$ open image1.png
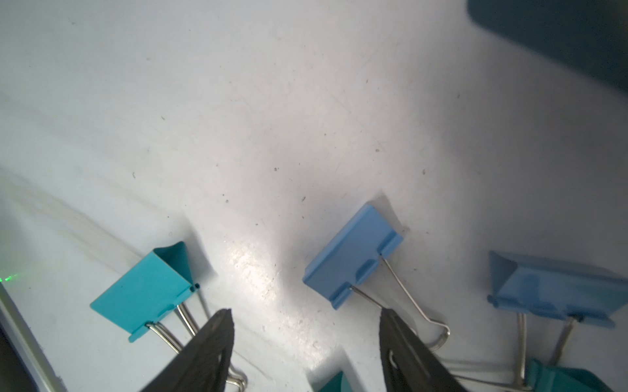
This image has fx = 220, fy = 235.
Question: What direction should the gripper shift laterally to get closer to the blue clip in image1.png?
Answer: Left.

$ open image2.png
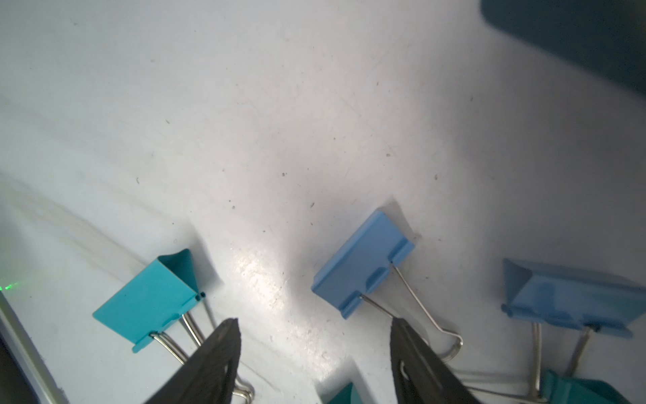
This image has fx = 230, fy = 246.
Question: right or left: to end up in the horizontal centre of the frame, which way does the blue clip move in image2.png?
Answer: Right.

